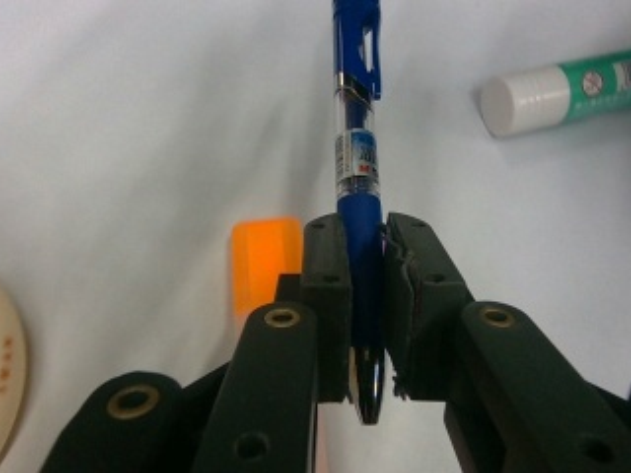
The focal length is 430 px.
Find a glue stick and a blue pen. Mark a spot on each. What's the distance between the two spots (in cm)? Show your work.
Glue stick: at (539, 97), depth: about 17.3 cm
Blue pen: at (361, 211), depth: about 9.4 cm
Offset in the image plane: about 9.5 cm
Depth offset = 17.3 - 9.4 = 7.9 cm
Straight-line distance = sqrt(offset in the image plane^2 + depth offset^2) = sqrt(9.5^2 + 7.9^2) = 12.4 cm
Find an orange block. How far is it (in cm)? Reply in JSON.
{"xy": [267, 241], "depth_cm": 15.1}
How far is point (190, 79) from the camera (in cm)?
20.5
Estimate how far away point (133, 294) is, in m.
0.162
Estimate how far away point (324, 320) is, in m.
0.076
